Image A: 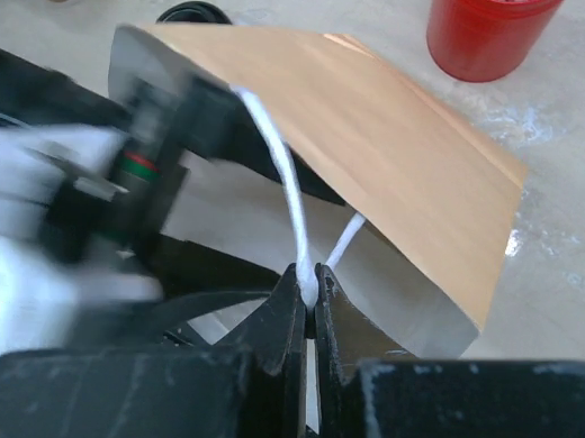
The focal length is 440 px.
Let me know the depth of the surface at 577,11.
Roughly 427 mm.
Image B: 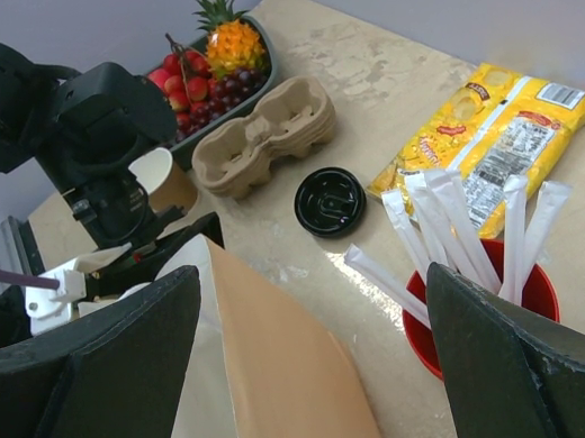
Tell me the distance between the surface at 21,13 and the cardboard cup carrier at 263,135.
Roughly 493 mm.
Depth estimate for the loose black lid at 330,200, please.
Roughly 566 mm.
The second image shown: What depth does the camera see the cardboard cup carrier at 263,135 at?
Roughly 610 mm.
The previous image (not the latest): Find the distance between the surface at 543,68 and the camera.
Roughly 431 mm.
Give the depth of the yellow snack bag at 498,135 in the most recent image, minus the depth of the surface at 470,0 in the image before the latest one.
176 mm.
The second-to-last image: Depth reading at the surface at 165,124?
Roughly 142 mm.
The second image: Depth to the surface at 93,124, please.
Roughly 327 mm.
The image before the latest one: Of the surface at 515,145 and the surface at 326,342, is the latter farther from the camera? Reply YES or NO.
NO.
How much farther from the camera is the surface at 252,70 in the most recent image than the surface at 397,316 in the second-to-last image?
261 mm.
